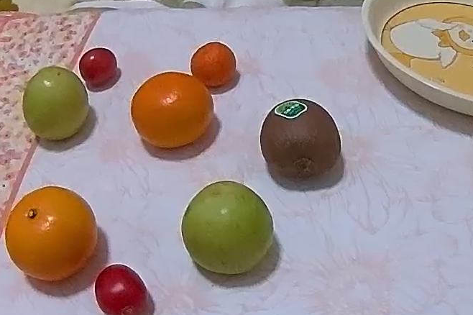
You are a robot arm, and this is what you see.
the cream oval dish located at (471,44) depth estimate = 45.5 centimetres
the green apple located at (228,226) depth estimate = 29.4 centimetres
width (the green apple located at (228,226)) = 5.2 centimetres
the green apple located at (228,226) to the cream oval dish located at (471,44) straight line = 30.1 centimetres
